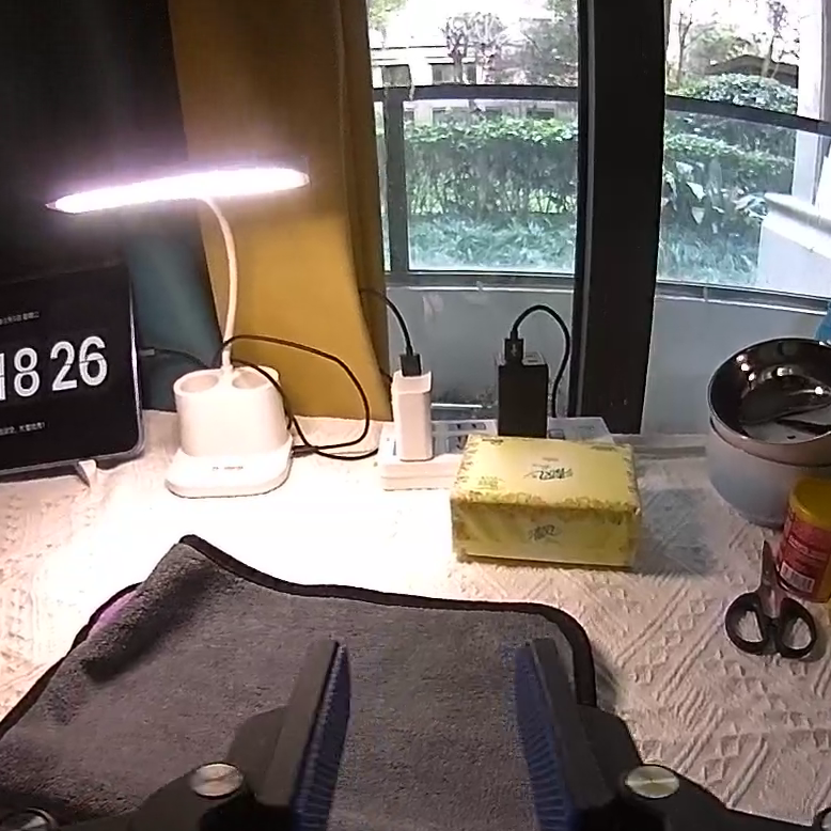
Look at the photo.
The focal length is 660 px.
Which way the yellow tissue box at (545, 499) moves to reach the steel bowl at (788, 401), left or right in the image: right.
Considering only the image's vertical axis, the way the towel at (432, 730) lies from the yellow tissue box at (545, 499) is down.
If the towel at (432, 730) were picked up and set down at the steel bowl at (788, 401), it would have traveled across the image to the right.
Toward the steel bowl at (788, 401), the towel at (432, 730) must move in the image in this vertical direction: up.
